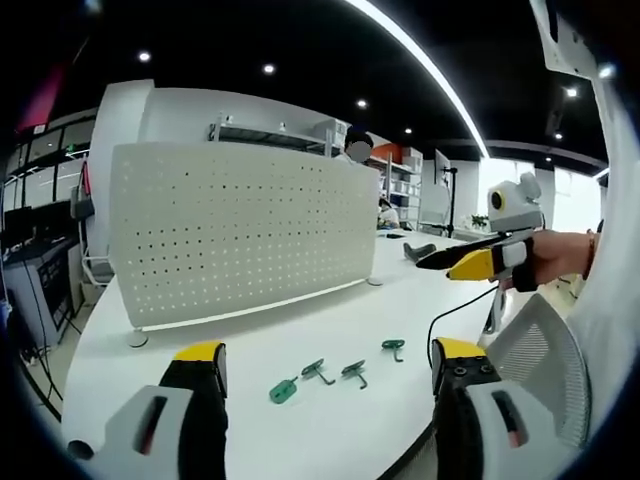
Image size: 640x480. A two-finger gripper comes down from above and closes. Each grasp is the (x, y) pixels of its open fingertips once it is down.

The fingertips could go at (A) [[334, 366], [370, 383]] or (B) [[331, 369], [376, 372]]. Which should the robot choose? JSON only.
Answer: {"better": "A", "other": "slips"}

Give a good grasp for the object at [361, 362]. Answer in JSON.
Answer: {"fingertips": [[352, 356], [355, 387]]}

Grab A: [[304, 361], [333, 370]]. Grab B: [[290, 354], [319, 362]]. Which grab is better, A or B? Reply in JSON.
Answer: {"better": "A", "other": "finger_hits_object"}

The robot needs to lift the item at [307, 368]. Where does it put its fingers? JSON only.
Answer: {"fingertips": [[300, 369], [326, 375]]}

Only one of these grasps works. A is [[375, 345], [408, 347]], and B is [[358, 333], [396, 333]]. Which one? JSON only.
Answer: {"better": "A", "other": "misses"}

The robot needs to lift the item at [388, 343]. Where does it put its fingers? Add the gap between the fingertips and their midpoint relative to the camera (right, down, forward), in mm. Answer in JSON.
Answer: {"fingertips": [[375, 347], [409, 345]], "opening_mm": 70, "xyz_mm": [127, 195, 353]}

